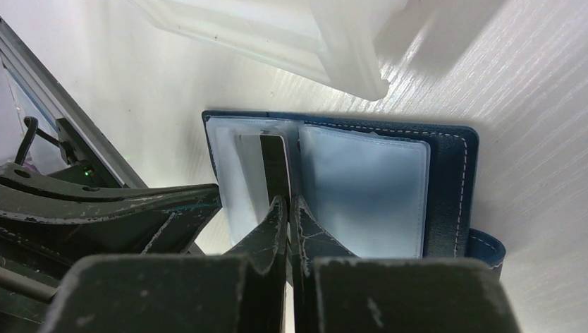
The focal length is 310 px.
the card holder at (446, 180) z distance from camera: 115 mm
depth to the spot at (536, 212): 106 mm
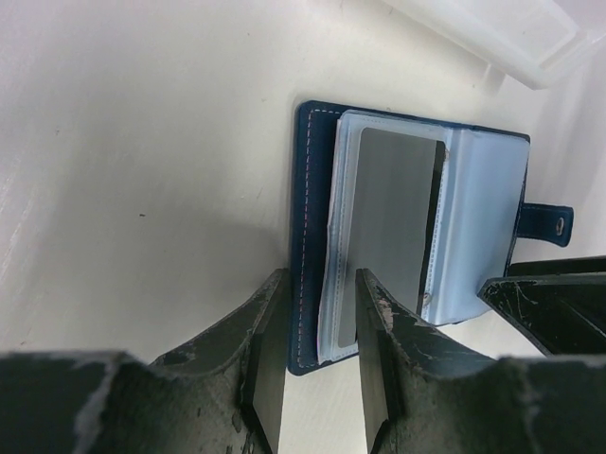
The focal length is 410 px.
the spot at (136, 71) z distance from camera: 114 mm
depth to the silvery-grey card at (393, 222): 171 mm
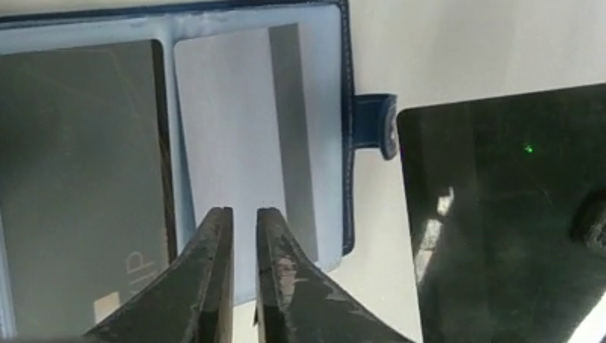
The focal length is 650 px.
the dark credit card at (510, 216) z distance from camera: 169 mm
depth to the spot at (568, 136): 162 mm
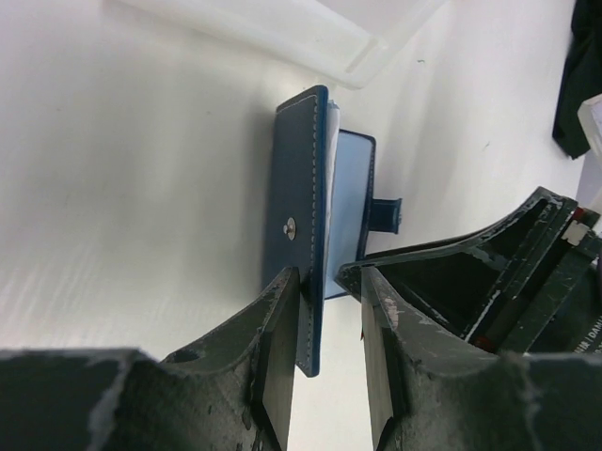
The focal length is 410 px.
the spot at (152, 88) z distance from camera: 168 mm
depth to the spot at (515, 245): 172 mm
